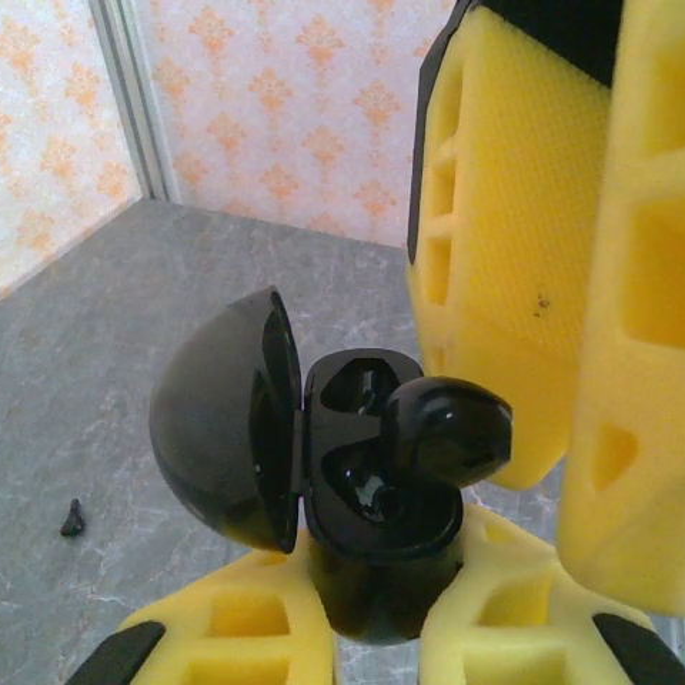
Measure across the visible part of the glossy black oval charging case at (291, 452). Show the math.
Actual size ≈ 4.2 cm
Endpoints: (157, 388), (457, 532)
Size in the image = sqrt((457 - 157)^2 + (532 - 388)^2) = 333 px
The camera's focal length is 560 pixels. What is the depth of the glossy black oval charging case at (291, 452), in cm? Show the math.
Depth = focal length * actual size / size in the image = 560 * 4.2 / 333 = 7.1 cm
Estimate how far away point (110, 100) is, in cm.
73.4
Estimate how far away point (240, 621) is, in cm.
6.9
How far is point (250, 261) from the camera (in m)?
0.693
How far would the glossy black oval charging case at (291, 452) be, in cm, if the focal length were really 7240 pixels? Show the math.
Depth = focal length * actual size / size in the image = 7240 * 4.2 / 333 = 91.3 cm
